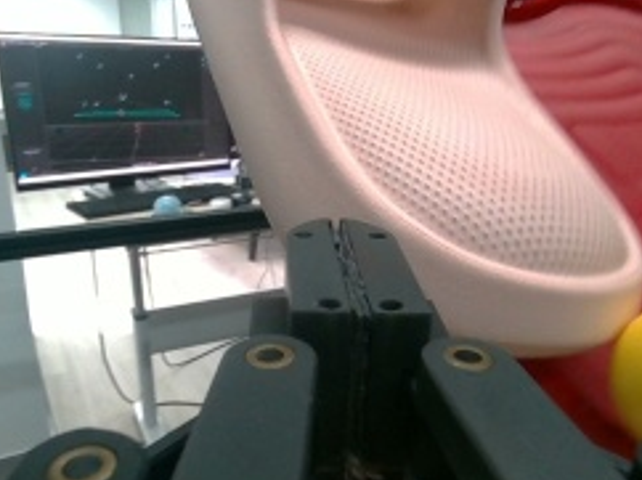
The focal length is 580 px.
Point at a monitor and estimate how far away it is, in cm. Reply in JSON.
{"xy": [115, 118], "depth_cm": 148.9}
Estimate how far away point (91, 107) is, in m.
1.443
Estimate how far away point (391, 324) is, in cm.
8.6
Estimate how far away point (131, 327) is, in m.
1.816
